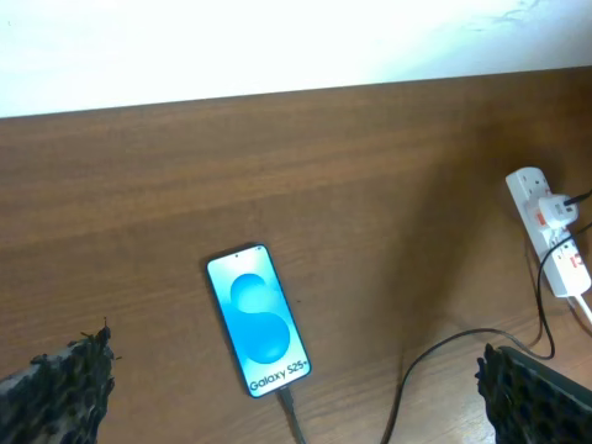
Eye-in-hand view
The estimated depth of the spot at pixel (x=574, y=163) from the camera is 71.3 cm.
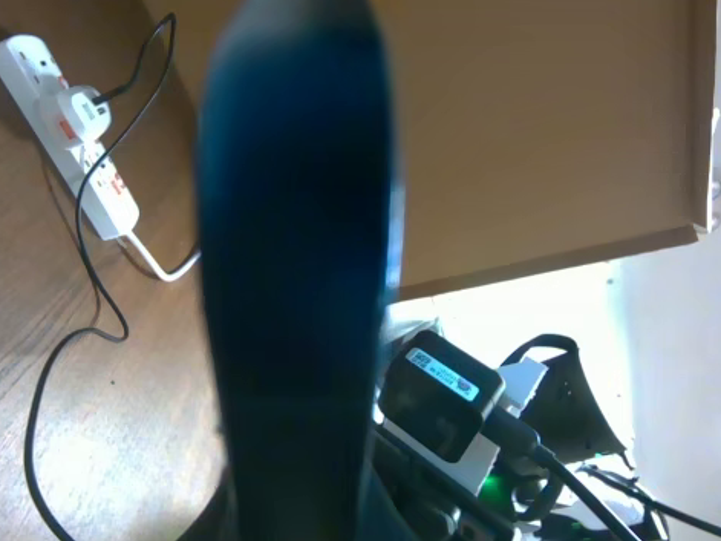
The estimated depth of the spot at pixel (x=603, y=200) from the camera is 88.3 cm.
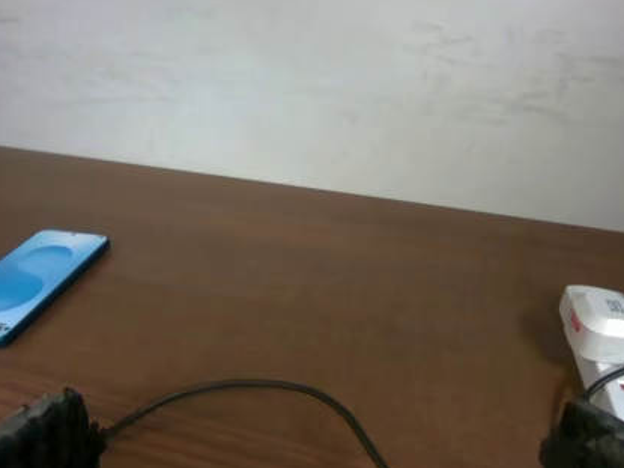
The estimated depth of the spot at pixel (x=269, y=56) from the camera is 58.0 cm.
